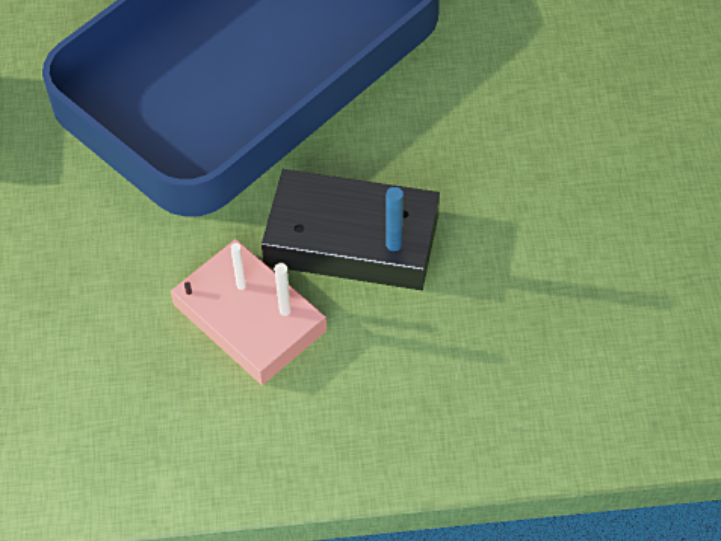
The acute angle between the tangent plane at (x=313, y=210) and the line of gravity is 90 deg.
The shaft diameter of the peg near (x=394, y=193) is 1.0 cm.
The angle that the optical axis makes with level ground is 57 deg.
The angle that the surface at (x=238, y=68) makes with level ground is 0 deg.
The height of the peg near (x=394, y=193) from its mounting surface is 5.5 cm.
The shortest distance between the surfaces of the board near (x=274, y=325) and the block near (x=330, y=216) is 0.5 cm.
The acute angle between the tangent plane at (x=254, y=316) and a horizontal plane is 0 deg.
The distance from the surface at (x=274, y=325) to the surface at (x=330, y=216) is 8.4 cm.
